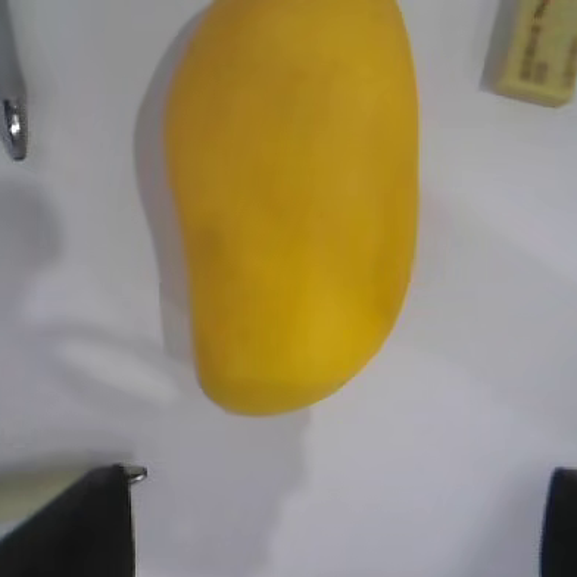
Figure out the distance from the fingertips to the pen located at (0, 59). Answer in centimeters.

Roughly 16.6 centimeters.

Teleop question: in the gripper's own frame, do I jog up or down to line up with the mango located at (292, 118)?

Up.

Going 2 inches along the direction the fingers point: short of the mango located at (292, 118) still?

Yes.

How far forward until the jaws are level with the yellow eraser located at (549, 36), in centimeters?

Roughly 12.5 centimeters.

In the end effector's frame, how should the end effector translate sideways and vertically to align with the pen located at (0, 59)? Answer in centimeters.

Left by 9.2 centimeters, up by 7.2 centimeters.

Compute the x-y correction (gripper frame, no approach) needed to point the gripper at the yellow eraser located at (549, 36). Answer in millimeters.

Right by 62 millimeters, up by 79 millimeters.

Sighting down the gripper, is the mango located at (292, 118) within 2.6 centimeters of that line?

No.

